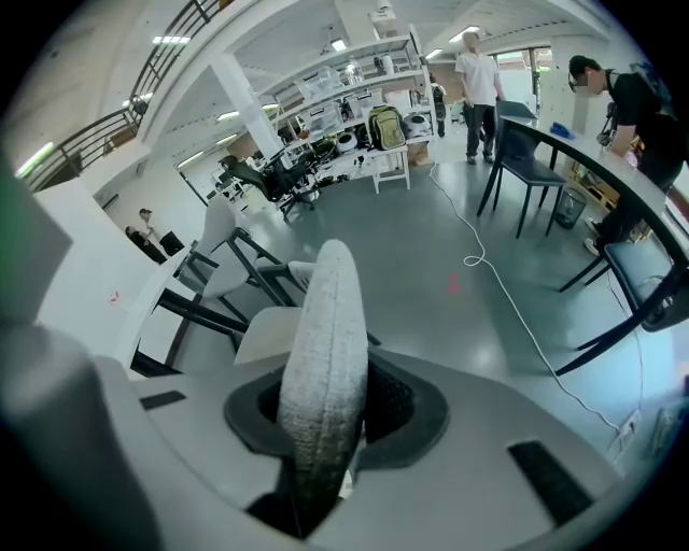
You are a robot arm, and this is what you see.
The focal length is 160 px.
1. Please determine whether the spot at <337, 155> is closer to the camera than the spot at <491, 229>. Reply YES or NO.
NO.
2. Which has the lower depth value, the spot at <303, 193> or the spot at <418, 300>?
That would be the spot at <418, 300>.
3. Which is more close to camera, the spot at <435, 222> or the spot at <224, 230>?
The spot at <224, 230> is nearer.
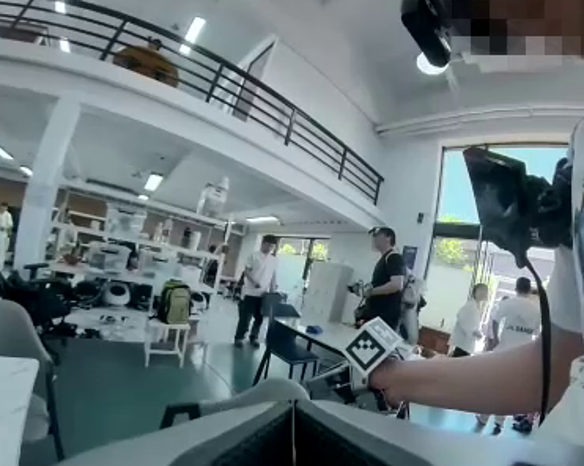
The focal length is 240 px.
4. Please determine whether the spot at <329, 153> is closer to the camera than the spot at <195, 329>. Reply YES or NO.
NO.
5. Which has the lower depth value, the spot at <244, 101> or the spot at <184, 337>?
That would be the spot at <184, 337>.
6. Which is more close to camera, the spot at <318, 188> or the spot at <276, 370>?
The spot at <276, 370> is nearer.
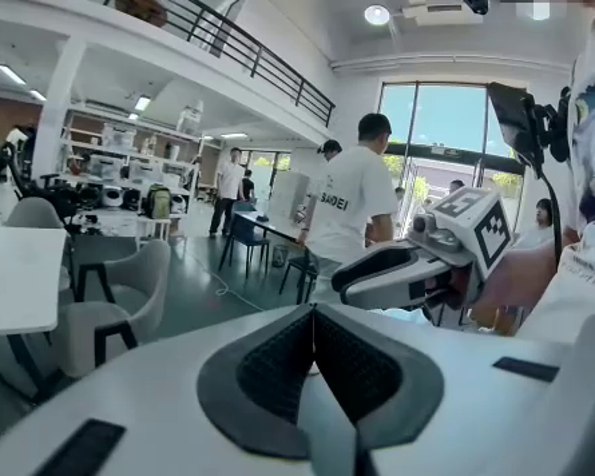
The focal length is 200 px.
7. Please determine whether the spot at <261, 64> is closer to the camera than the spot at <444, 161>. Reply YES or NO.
YES.
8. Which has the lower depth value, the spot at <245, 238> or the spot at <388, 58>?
That would be the spot at <245, 238>.
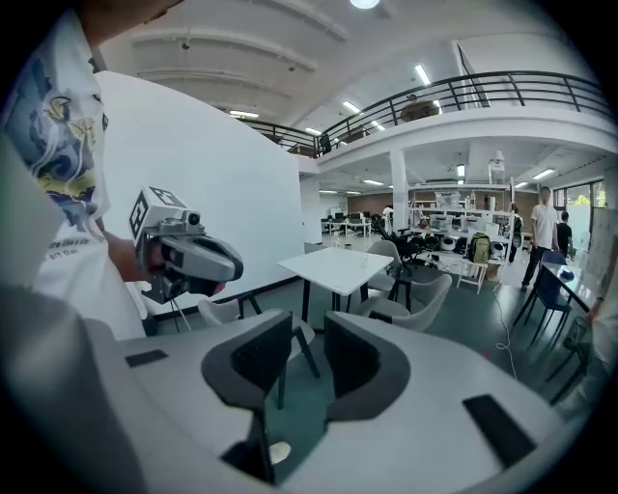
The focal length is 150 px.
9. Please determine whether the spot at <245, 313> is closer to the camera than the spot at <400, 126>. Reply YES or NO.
YES.
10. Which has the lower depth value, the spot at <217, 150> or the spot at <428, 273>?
That would be the spot at <217, 150>.
